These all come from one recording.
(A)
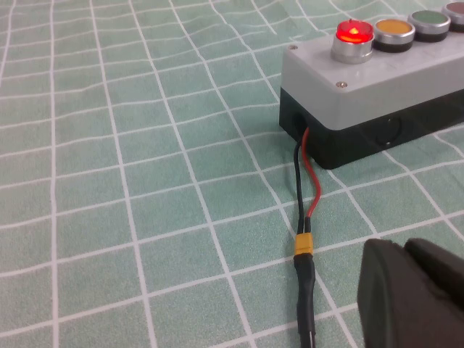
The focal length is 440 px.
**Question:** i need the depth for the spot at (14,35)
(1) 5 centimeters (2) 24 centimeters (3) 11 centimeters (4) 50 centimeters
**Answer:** (4)

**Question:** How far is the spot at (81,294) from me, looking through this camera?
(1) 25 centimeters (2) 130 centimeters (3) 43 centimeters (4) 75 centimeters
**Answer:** (1)

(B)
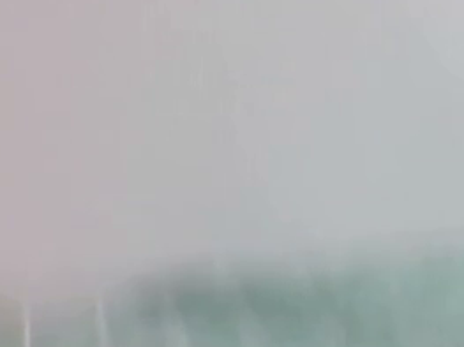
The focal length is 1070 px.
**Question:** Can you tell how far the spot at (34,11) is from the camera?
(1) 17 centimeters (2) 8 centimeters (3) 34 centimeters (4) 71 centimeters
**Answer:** (4)

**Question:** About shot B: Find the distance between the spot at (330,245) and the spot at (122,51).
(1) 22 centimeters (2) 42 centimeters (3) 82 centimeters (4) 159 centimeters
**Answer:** (1)

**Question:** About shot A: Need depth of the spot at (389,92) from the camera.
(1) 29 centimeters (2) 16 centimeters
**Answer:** (1)

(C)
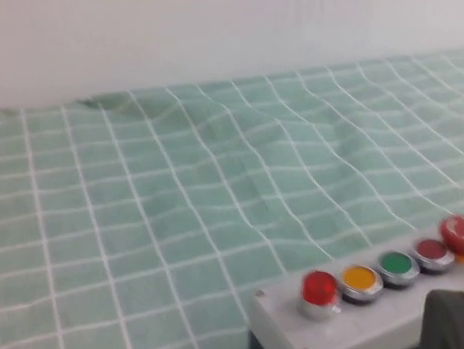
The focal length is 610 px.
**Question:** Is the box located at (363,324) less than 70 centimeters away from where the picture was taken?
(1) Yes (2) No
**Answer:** (1)

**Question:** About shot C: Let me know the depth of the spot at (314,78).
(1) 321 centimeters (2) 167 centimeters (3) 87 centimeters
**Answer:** (3)

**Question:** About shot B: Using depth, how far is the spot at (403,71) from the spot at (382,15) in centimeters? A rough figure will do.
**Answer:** 5 centimeters

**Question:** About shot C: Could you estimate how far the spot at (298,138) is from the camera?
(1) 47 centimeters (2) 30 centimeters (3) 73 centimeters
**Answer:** (3)

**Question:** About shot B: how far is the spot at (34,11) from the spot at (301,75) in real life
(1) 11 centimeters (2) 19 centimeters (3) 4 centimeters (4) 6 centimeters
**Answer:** (2)

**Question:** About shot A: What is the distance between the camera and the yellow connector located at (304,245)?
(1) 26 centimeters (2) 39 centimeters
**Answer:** (1)

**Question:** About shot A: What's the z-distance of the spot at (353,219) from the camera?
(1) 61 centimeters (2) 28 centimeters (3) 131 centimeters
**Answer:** (2)

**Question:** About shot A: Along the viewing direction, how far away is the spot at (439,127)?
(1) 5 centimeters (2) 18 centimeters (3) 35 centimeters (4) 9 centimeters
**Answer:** (3)

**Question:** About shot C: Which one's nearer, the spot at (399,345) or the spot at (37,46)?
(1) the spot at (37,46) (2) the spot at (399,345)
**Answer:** (2)

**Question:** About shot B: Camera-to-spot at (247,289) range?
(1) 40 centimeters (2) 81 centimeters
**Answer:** (2)

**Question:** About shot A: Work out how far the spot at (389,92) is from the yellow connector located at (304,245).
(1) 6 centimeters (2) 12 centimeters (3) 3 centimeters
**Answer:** (2)

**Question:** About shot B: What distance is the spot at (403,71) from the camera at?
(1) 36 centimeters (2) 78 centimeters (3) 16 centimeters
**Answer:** (2)

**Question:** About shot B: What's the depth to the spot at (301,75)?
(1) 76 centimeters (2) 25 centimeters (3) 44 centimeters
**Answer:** (1)

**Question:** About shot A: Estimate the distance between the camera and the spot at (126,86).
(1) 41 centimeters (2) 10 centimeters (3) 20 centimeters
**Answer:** (1)

